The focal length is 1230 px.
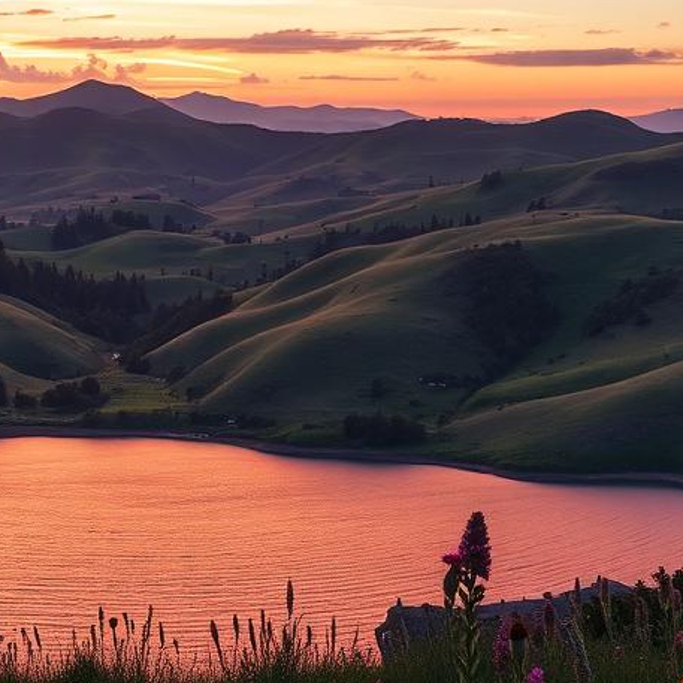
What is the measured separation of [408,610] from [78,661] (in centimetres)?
3304

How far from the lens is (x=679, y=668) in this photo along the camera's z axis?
26.1 ft

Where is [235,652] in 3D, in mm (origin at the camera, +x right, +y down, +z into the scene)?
(-1206, 3397, 13996)

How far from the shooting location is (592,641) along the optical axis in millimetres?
12387

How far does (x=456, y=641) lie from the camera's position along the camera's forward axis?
4.55 m

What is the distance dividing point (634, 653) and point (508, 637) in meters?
4.63

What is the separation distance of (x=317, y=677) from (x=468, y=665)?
27.2ft

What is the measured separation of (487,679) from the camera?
8776 millimetres

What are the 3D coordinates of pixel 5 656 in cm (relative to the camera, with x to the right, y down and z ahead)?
(-387, 360, 1425)

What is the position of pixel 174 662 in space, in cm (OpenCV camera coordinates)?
(-198, 370, 1466)

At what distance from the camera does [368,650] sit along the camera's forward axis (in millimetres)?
14967

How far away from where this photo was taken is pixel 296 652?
12832mm

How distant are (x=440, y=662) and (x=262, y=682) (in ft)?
6.25

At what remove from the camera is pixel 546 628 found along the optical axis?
8.74m

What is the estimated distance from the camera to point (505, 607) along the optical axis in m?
37.8

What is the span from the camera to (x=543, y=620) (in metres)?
9.09
